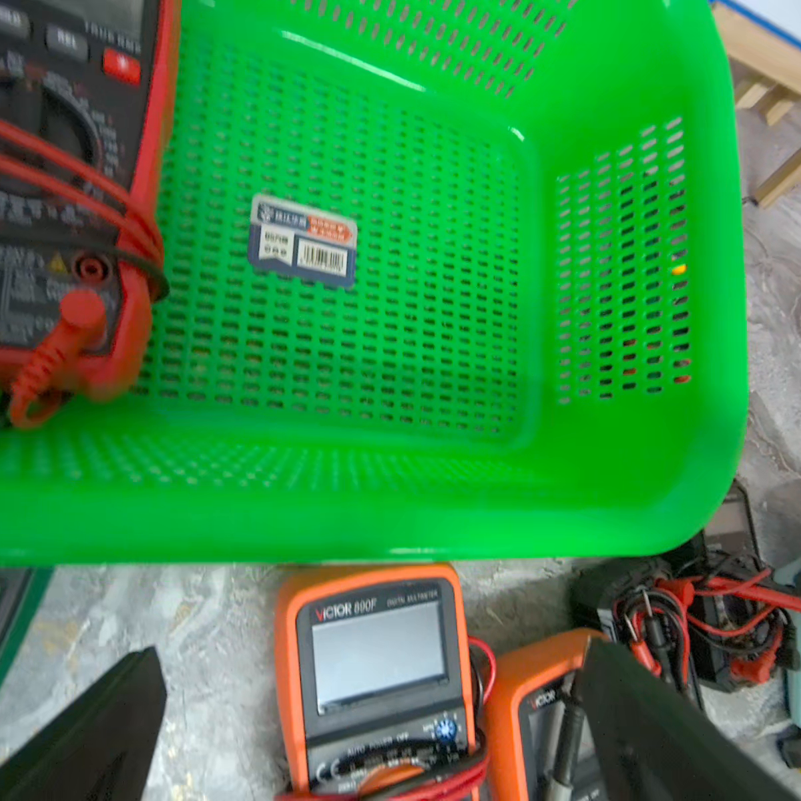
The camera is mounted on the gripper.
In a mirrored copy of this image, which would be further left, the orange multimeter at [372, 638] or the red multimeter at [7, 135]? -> the orange multimeter
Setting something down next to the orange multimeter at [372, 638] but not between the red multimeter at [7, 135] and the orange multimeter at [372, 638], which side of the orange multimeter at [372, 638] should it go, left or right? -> right
